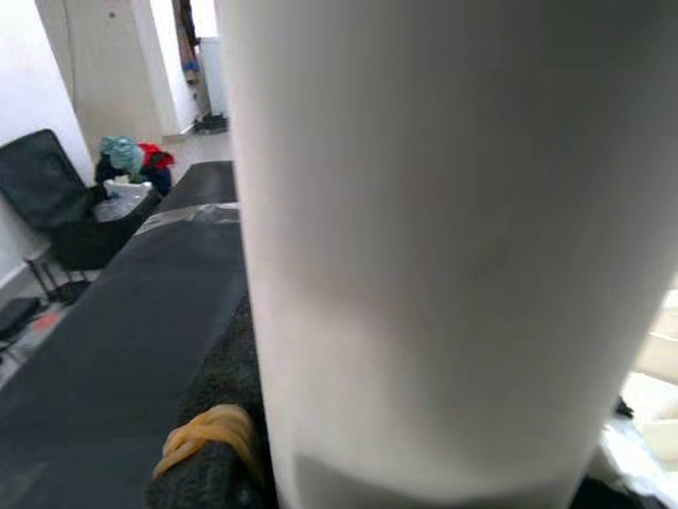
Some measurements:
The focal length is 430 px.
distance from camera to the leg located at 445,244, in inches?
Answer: The camera is 2.0 inches from the leg located at 445,244.
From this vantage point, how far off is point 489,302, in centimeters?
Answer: Depth: 5.3 centimeters.
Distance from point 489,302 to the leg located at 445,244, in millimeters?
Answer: That's roughly 9 millimeters.
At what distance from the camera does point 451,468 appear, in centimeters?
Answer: It's 6.2 centimeters away.
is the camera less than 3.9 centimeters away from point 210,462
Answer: Nope
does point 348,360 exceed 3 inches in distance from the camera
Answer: Nope
